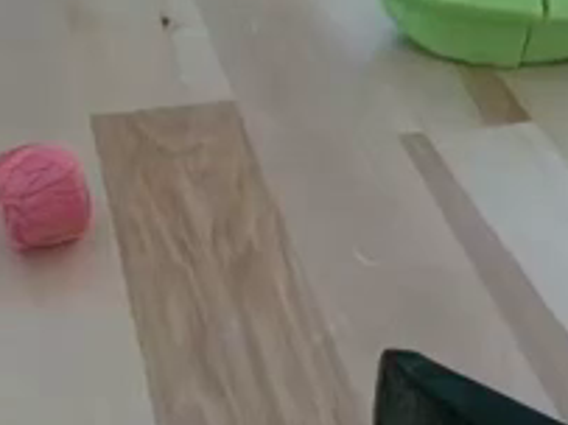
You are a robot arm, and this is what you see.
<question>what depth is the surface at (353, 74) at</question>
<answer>About 12.4 inches</answer>
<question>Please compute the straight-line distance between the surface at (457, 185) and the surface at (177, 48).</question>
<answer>About 4.1 inches</answer>
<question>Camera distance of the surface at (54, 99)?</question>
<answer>About 11.4 inches</answer>
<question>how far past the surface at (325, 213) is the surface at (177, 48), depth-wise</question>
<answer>About 2.0 inches</answer>
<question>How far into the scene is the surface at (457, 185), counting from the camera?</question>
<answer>About 11.1 inches</answer>
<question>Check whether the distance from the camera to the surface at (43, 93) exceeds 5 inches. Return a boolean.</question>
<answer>True</answer>
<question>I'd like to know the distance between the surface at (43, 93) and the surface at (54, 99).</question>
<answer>About 0.2 inches</answer>
